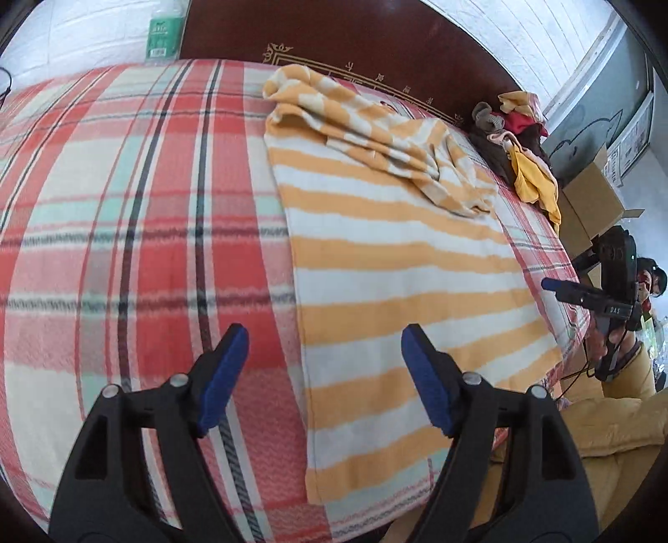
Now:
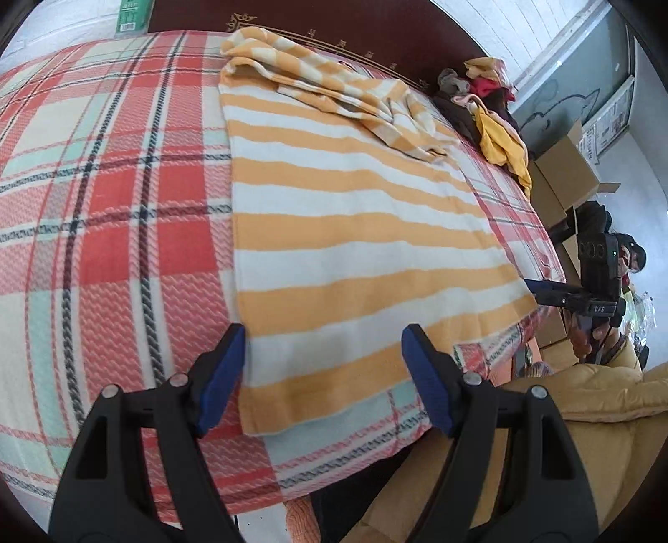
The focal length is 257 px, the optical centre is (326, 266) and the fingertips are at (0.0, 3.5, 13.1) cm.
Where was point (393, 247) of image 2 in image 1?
[440, 322]
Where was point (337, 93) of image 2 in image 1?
[386, 147]
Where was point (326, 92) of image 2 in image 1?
[376, 147]
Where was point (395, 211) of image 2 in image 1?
[443, 284]
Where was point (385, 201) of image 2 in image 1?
[434, 273]
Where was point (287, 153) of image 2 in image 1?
[344, 229]
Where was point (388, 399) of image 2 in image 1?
[428, 464]
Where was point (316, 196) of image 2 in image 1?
[371, 274]
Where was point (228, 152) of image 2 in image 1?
[284, 226]
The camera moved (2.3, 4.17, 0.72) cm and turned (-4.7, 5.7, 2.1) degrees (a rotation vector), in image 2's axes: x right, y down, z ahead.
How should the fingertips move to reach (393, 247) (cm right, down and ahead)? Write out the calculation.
Match in image 1: (440, 322)
Lens distortion: too large to triangulate
Estimated depth ≈ 19.1 cm
Right of the camera = (x − centre x) × depth ÷ focal length = (393 − 326) × 19.1 ÷ 257 = 5.0 cm
Down from the camera = (y − centre y) × depth ÷ focal length = (247 − 266) × 19.1 ÷ 257 = -1.4 cm
From the fingertips = (right, down, depth) − fingertips = (5.0, -1.4, 19.1) − (0.0, 3.5, 13.1) = (5.0, -4.9, 6.0) cm
Would the fingertips close on that exact spot? no
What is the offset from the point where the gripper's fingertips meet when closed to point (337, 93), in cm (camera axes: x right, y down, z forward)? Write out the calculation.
Match in image 1: (386, 147)
Lens distortion: too large to triangulate
Estimated depth ≈ 24.6 cm
Right of the camera ≈ 1.2 cm
Down from the camera ≈ -19.8 cm
From the fingertips = (right, down, depth) − fingertips = (1.2, -19.8, 24.6) − (0.0, 3.5, 13.1) = (1.2, -23.3, 11.5) cm
Would the fingertips close on that exact spot? no
